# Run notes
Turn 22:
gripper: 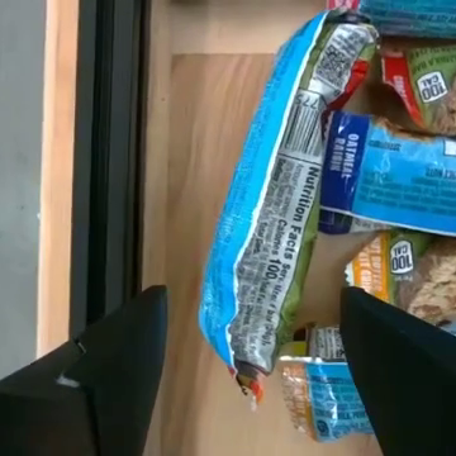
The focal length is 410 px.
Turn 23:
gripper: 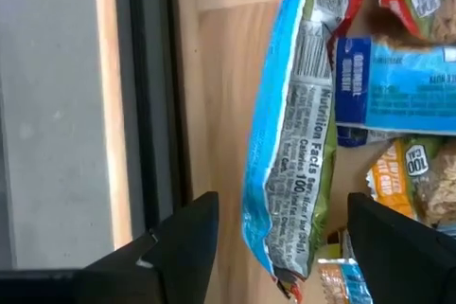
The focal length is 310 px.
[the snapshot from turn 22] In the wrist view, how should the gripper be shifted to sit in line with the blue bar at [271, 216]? right 0.7 cm and up 1.7 cm
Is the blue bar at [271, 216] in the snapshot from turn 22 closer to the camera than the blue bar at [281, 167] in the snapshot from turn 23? no
